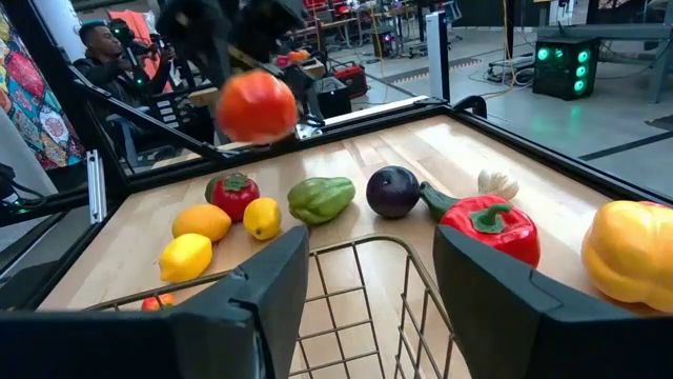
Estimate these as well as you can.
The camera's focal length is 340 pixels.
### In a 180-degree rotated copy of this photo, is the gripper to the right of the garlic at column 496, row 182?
Yes

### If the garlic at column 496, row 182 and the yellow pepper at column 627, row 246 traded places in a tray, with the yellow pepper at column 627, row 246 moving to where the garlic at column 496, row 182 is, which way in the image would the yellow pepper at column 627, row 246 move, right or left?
Left

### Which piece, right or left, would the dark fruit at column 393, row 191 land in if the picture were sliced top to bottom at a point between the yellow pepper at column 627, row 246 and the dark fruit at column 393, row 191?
Left

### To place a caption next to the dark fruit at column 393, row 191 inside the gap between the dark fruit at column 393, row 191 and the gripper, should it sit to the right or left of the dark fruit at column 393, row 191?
Left

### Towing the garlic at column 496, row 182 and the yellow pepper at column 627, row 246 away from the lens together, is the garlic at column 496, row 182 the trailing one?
No

